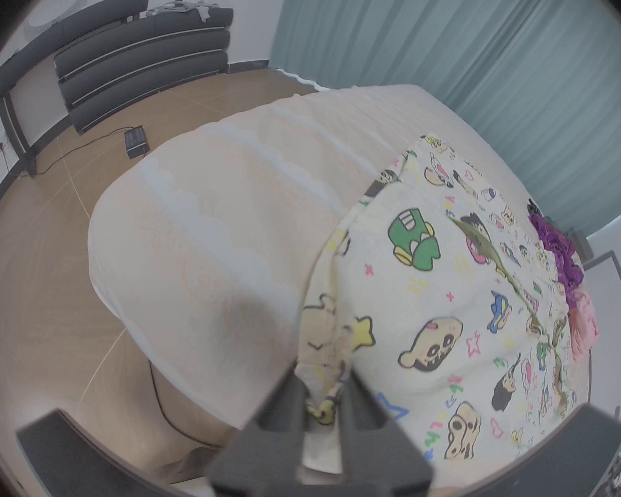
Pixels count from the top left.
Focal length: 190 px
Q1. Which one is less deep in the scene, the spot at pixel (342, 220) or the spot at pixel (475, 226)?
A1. spot at pixel (342, 220)

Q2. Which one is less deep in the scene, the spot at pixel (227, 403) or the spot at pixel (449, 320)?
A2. spot at pixel (227, 403)

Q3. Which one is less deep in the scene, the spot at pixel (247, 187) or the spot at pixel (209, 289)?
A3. spot at pixel (209, 289)

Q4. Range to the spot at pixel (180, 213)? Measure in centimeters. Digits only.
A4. 9.8

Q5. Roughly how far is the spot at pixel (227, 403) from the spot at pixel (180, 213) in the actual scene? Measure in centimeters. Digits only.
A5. 10.5

